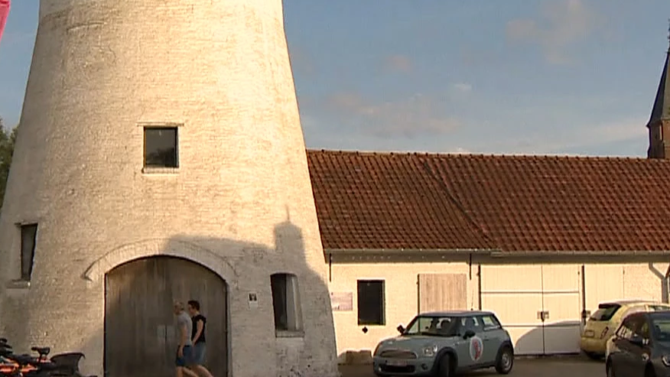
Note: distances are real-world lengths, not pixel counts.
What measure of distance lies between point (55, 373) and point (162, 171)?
332 inches

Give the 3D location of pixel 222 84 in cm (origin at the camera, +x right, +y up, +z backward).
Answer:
(-222, 204, -2444)

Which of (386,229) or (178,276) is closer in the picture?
(178,276)

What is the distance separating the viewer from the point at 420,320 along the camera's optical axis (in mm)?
27710

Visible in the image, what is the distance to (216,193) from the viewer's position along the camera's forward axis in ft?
78.8

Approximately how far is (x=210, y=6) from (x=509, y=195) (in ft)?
46.3

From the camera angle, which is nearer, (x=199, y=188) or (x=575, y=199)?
(x=199, y=188)

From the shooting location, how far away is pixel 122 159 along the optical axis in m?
23.8

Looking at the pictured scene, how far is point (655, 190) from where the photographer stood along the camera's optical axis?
126 feet

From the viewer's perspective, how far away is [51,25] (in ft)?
82.2

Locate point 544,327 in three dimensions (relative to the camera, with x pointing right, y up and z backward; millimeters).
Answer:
(5605, -3737, -33781)

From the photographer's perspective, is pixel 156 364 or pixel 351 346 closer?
pixel 156 364

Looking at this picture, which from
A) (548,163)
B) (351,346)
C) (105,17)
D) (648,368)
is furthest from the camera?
(548,163)

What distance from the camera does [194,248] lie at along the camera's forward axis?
2365 cm

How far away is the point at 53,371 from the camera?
16.1 metres

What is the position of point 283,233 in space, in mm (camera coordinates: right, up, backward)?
(-1038, -902, -24950)

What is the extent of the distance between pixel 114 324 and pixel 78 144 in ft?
11.7

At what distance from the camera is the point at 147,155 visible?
24127 mm

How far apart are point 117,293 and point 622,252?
16.1 metres

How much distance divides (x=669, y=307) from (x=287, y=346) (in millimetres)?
13779

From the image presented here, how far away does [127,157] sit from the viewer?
23832mm

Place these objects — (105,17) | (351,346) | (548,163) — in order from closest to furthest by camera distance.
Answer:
(105,17) < (351,346) < (548,163)

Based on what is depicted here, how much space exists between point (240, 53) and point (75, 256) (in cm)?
517
